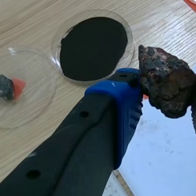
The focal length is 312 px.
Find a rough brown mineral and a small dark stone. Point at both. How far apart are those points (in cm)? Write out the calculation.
Rough brown mineral: at (166, 81), depth ~ 13.9 cm
Small dark stone: at (1, 86), depth ~ 30.4 cm
Difference in the image plane ~ 14.9 cm
Depth difference = 30.4 - 13.9 = 16.5 cm
Distance = sqrt(difference in the image plane**2 + depth difference**2) = sqrt(14.9**2 + 16.5**2) = 22.2 cm
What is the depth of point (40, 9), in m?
0.367
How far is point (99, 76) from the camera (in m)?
0.310
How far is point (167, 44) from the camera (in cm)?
32.2
